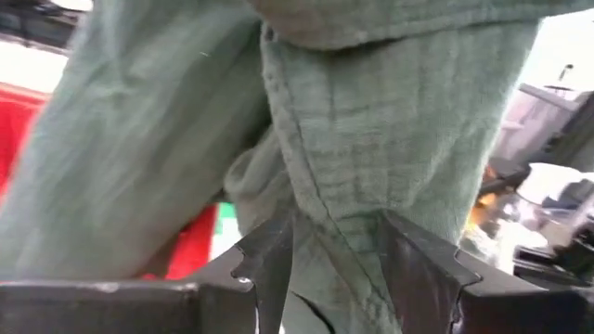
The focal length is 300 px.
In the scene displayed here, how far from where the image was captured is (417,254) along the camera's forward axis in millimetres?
74

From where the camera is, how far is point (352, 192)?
0.104 metres

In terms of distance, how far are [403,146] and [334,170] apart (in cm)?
2.4

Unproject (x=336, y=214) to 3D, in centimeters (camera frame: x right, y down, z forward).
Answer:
(1.3, 1.6, 10.5)

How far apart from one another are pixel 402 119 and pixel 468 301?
0.060 meters

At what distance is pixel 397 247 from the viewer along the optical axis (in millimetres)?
85

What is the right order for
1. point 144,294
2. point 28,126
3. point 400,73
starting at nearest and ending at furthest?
point 144,294 → point 400,73 → point 28,126

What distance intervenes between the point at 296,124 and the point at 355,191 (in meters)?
0.031

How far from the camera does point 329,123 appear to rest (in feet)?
0.327

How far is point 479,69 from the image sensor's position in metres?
0.097

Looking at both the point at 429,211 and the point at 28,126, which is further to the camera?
the point at 28,126

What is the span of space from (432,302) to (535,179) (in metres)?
0.510

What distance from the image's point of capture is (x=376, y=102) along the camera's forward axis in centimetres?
9.7

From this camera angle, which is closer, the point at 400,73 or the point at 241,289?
the point at 241,289

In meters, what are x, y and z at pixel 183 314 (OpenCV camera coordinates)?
(-0.014, 0.017, 0.036)

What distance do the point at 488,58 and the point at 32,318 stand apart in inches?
4.87

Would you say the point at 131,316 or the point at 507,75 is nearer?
the point at 131,316

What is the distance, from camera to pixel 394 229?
0.087 m

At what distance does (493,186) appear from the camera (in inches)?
20.04

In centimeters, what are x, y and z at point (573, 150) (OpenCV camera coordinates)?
(43.0, -3.1, 46.7)

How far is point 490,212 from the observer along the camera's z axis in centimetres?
50.6

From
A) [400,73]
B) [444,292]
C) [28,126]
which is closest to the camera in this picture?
[444,292]

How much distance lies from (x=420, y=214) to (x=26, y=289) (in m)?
0.106
